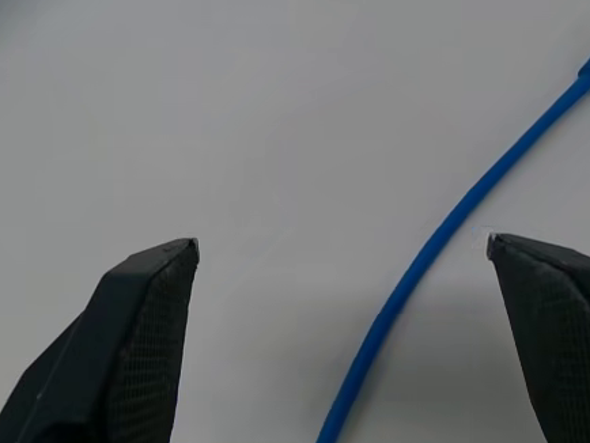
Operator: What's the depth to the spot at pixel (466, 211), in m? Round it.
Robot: I'd estimate 0.15 m.
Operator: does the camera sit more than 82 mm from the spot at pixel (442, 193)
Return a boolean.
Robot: true
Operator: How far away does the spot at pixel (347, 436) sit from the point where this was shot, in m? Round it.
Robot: 0.13 m, roughly.
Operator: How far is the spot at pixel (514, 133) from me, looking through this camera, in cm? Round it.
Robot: I'd say 16 cm.
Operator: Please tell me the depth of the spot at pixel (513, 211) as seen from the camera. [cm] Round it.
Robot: Its depth is about 15 cm.
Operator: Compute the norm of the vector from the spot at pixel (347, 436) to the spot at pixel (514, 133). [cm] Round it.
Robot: My estimate is 10 cm.
